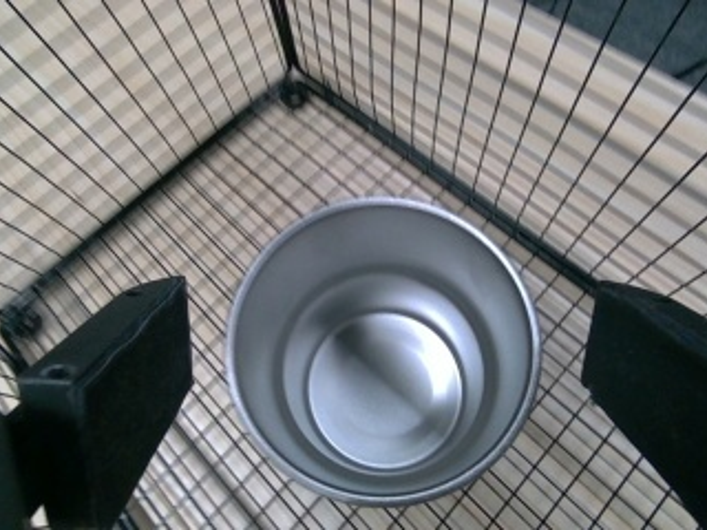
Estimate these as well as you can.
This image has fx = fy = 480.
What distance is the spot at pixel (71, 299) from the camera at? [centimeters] Roughly 22.9 cm
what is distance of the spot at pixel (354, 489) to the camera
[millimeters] Roughly 111 mm
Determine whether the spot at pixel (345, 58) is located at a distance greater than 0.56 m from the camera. No
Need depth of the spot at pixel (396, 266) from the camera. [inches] Roughly 6.1 in
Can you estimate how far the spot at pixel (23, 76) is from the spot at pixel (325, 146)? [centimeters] Roughly 13.3 cm
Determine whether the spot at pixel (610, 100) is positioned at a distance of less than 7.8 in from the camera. Yes
